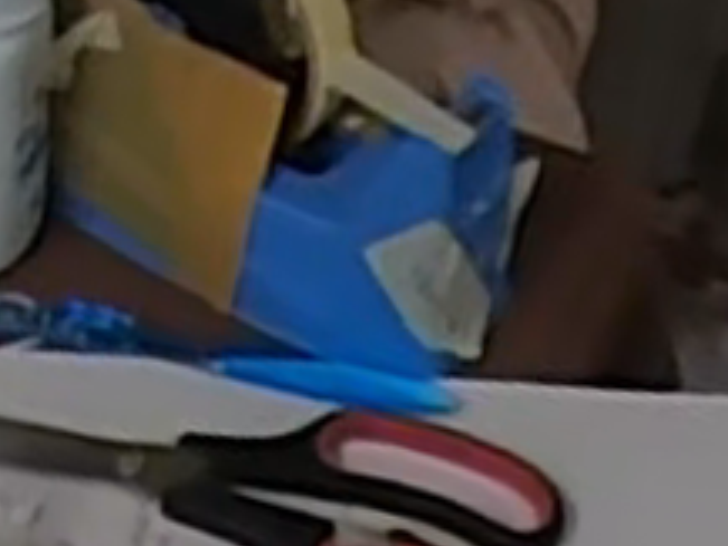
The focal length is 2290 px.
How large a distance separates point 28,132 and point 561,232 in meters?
0.167

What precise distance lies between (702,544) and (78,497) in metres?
0.162

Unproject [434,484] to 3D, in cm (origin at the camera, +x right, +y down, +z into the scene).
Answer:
(1.8, 5.5, 60.3)

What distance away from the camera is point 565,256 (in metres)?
0.690

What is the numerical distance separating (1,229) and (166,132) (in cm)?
5.4

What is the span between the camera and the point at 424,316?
0.616 metres

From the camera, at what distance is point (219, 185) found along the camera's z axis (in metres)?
0.625

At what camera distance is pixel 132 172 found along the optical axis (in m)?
0.634

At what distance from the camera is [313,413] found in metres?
0.615

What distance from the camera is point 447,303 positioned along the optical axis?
0.620m

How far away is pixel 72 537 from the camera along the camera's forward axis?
576mm

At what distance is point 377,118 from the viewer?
62.5 centimetres

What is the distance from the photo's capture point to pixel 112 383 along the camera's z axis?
61.2cm

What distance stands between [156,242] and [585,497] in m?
0.139

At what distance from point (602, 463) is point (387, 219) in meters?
0.088

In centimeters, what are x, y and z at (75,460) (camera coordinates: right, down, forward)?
(-7.5, 4.9, 59.2)

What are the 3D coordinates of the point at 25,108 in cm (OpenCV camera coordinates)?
(-9.0, -4.4, 60.5)

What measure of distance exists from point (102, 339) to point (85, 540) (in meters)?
0.069
